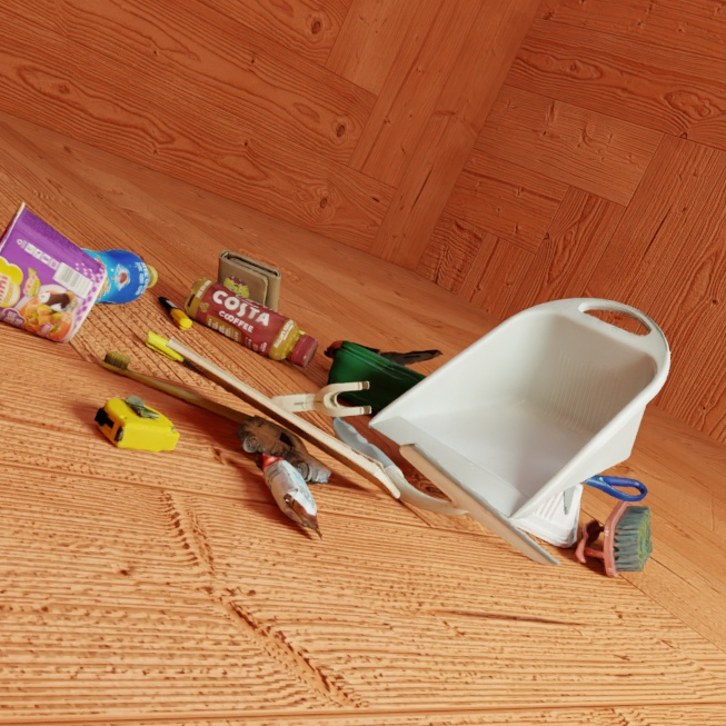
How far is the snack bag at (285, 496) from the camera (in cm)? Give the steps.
Edges: (279, 457), (319, 537)
Physical size parallel to the image plane ≈ 7.0 cm
Apparent size = √((319 − 279)² + (537 − 457)²) = 89 px
Focal length ≈ 1020 px
Distance from the camera = focal length × physical size ÷ apparent size = 1020 × 7.0 ÷ 89 = 80.2 cm
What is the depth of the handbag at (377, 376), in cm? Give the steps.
Edges: (329, 347), (411, 388)
Physical size parallel to the image plane ≈ 11.6 cm
Apparent size = √((411 − 329)² + (388 − 347)²) = 92 px
Distance from the camera = focal length × physical size ÷ apparent size = 1020 × 11.6 ÷ 92 = 128.6 cm
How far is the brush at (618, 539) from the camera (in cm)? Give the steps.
Edges: (575, 548), (652, 547)
Physical size parallel to the image plane ≈ 8.1 cm
Apparent size = √((652 − 575)² + (548 − 547)²) = 77 px
Distance from the camera = focal length × physical size ÷ apparent size = 1020 × 8.1 ÷ 77 = 107.3 cm
